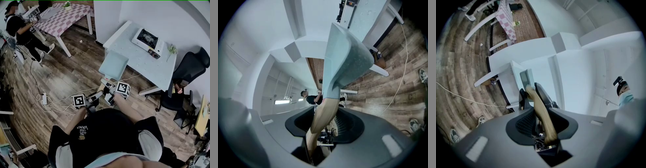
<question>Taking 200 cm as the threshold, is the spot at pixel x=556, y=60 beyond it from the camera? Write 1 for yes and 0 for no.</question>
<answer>0</answer>
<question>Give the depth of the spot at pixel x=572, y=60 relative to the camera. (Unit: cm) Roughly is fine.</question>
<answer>About 98 cm.</answer>
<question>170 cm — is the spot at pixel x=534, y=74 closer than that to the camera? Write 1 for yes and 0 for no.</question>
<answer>1</answer>
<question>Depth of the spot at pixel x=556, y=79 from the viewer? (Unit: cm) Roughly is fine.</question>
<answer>It's roughly 117 cm from the lens.</answer>
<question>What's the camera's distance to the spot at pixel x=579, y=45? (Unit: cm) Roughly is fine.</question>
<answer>Approximately 75 cm.</answer>
